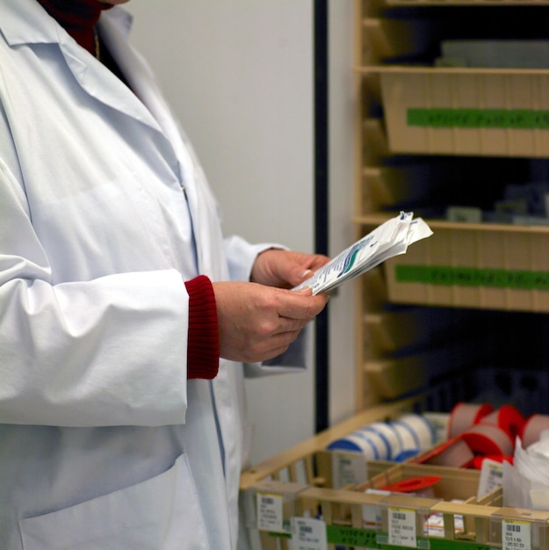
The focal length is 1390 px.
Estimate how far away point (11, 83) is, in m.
1.31
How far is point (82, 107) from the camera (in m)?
1.37
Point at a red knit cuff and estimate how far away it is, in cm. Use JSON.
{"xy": [202, 329], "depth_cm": 128.8}
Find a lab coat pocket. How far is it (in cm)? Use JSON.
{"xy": [126, 518], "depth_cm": 131.3}
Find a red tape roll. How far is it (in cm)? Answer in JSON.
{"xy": [414, 485], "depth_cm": 152.9}
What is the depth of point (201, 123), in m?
1.76
